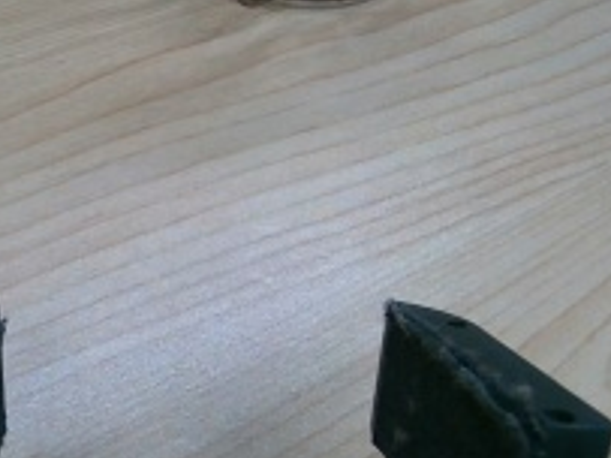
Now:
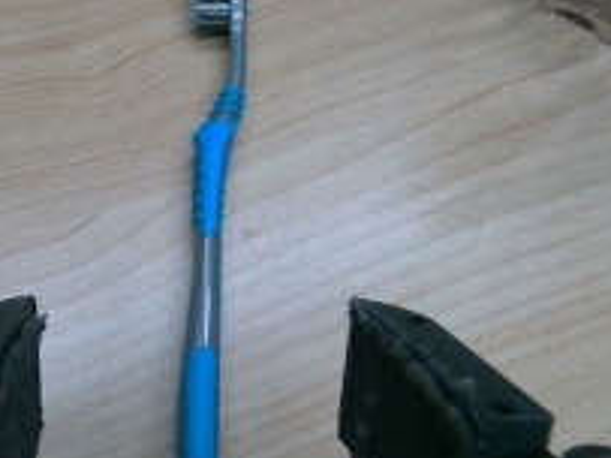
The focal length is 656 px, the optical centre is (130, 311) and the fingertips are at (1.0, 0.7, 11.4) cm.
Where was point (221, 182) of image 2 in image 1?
out of view
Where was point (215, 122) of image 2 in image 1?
out of view
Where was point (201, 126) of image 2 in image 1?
out of view
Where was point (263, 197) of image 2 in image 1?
out of view
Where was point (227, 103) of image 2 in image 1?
out of view
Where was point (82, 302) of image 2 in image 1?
out of view
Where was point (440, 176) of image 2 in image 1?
[57, 152]
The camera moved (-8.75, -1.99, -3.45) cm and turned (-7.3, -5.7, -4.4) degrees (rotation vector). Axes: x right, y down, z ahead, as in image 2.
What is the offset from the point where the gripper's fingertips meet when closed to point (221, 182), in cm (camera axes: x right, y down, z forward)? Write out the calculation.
In image 1: out of view, so can't triangulate
Depth: about 17.2 cm
Right of the camera = (x - centre x) * depth / focal length = (221 - 130) * 17.2 / 656 = 2.4 cm
Down from the camera = (y - centre y) * depth / focal length = (182 - 311) * 17.2 / 656 = -3.4 cm
From the fingertips = (right, down, depth) - fingertips = (2.4, -3.4, 17.2) - (1.0, 0.7, 11.4) = (1.4, -4.1, 5.8) cm
Would the fingertips close on that exact spot? no
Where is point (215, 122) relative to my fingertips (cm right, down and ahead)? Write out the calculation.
In image 1: out of view, so can't triangulate
Depth: about 18.2 cm
Right of the camera = (x - centre x) * depth / focal length = (215 - 130) * 18.2 / 656 = 2.4 cm
Down from the camera = (y - centre y) * depth / focal length = (122 - 311) * 18.2 / 656 = -5.2 cm
From the fingertips = (right, down, depth) - fingertips = (2.4, -5.2, 18.2) - (1.0, 0.7, 11.4) = (1.4, -5.9, 6.8) cm
Would the fingertips close on that exact spot? no
